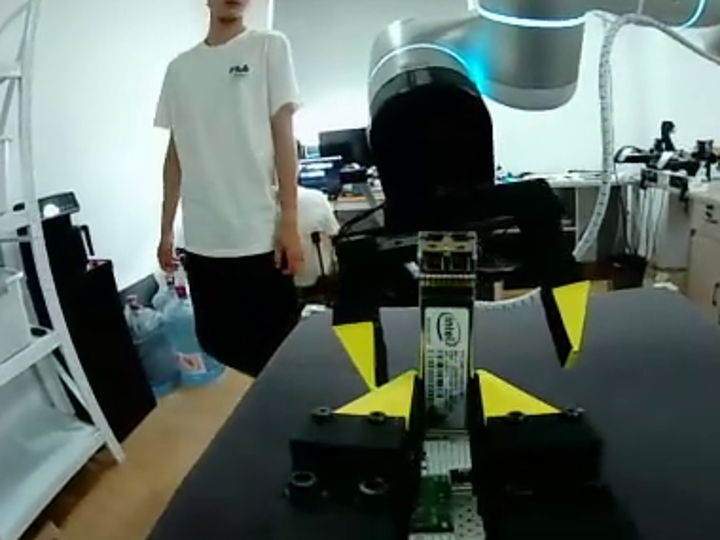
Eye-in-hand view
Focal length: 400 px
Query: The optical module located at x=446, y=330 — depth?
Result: The optical module located at x=446, y=330 sits 10.3 centimeters from the camera.
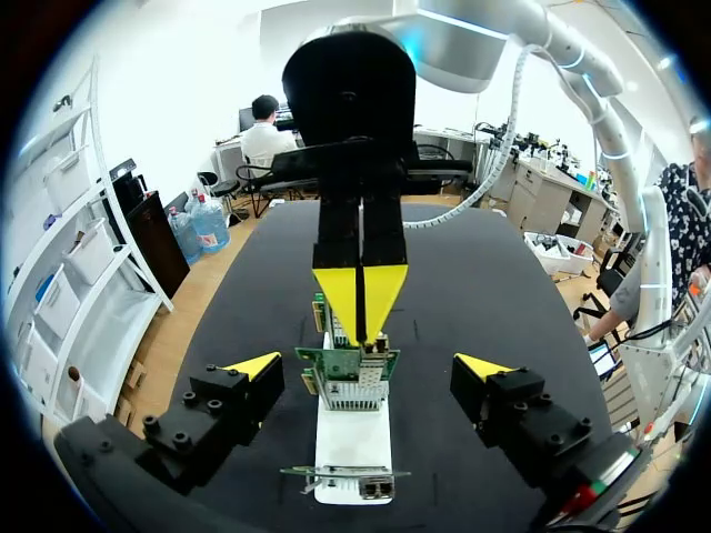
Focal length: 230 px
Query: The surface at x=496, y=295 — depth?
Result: The surface at x=496, y=295 sits 37.4 centimeters from the camera.
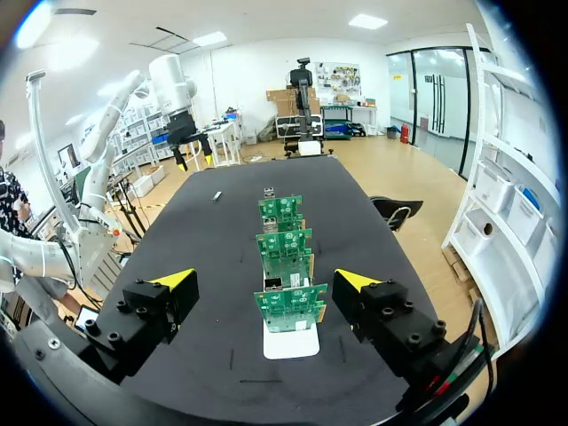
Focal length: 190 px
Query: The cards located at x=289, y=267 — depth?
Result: The cards located at x=289, y=267 sits 24.5 centimeters from the camera.
